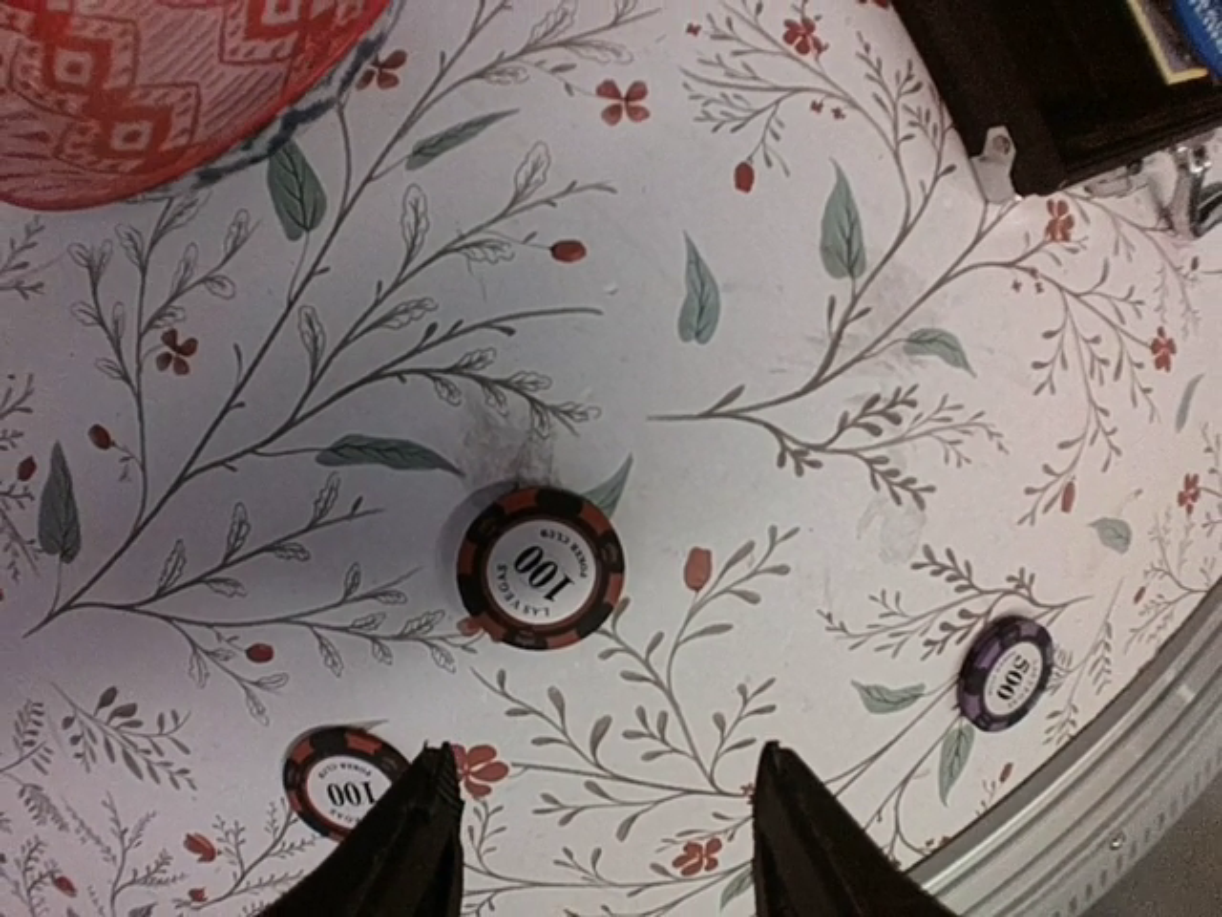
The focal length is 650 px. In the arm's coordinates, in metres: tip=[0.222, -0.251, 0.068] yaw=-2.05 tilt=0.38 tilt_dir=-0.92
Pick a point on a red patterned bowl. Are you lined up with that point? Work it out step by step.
Red patterned bowl: pixel (125, 94)
Spot straight below the gripper: (566, 637)
Gap right in the picture ≈ -0.111 m
Gap up in the picture ≈ 0.138 m
Picture right, in the arm's axes = (cos(yaw), sin(yaw)) = (cos(-2.05), sin(-2.05)) = (-0.461, -0.887)
Picture up, in the arm's axes = (-sin(yaw), cos(yaw)) = (0.887, -0.461)
Move = gap right * picture right + gap up * picture up = -0.111 * (-0.461, -0.887) + 0.138 * (0.887, -0.461) = (0.174, 0.035) m
Goal = tip + move = (0.222, -0.251) + (0.174, 0.035) = (0.396, -0.216) m
Length of the move = sqrt(0.174^2 + 0.035^2) = 0.177 m
Lined up (within 0.02 m)? 0.177 >= 0.02, so no
